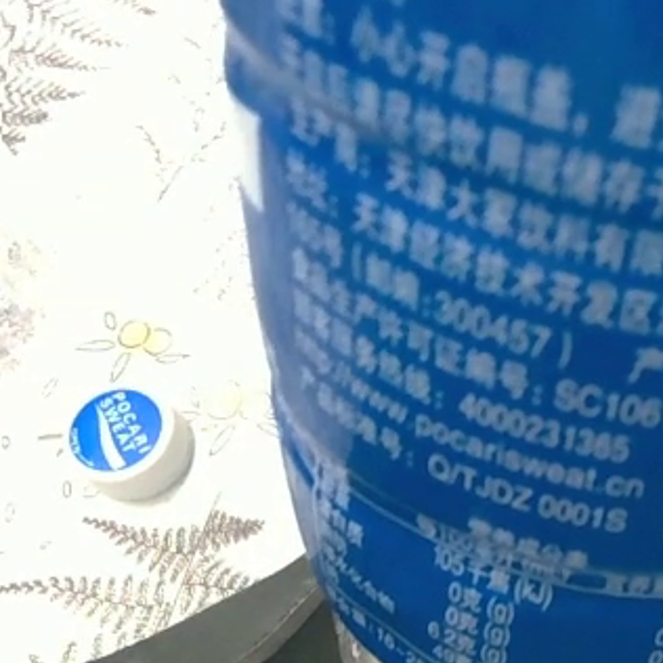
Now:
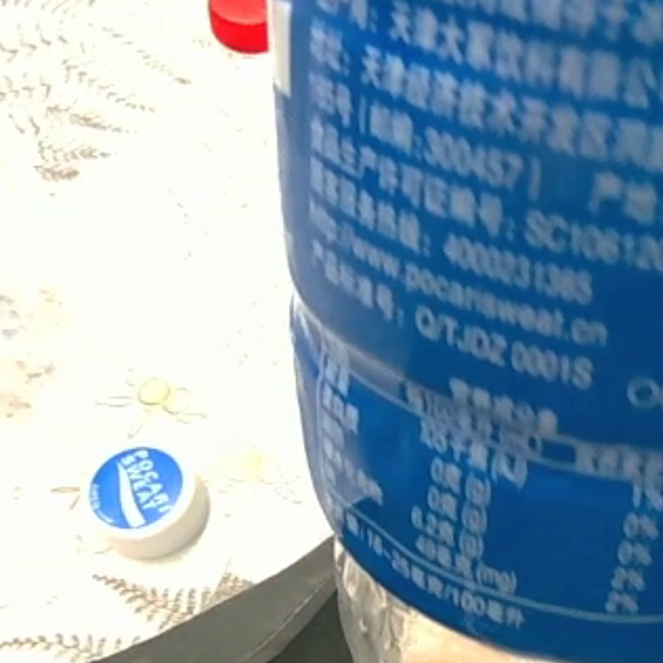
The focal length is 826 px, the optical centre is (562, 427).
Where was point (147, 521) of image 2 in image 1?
[128, 463]
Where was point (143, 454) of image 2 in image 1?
[121, 396]
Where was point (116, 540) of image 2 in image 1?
[100, 483]
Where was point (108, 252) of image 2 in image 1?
[81, 195]
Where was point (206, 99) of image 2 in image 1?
[173, 29]
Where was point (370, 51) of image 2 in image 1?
moved
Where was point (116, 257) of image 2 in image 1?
[90, 199]
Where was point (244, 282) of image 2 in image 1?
[219, 217]
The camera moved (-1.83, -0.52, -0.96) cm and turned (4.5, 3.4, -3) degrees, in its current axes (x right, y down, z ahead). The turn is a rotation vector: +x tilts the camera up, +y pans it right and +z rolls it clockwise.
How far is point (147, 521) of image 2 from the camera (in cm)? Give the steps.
Same point in image 1: (128, 463)
Lens distortion: small
Without the rotation = (128, 463) rotated by (-4.5, -3.4, 3) degrees = (58, 506)
Disparity in x = 58 − 147 = -89 px
Pixels from centre = 58 − 562 = -504 px
Depth = (focal length × move right − pixels from centre × move ahead) / disparity = (826 × (-1.83) − (-504) × (-0.96)) / (-89) = (-1511.58 − 483.84) / (-89) = -1995.42 / (-89) = 22.4 cm
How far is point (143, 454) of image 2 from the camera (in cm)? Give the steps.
Same point in image 1: (121, 396)
Lens distortion: small
Without the rotation = (121, 396) rotated by (-4.5, -3.4, 3) degrees = (57, 436)
Disparity in x = 57 − 143 = -86 px
Pixels from centre = 57 − 562 = -505 px
Depth = (focal length × move right − pixels from centre × move ahead) / disparity = (826 × (-1.83) − (-505) × (-0.96)) / (-86) = (-1511.58 − 484.8) / (-86) = -1996.38 / (-86) = 23.2 cm
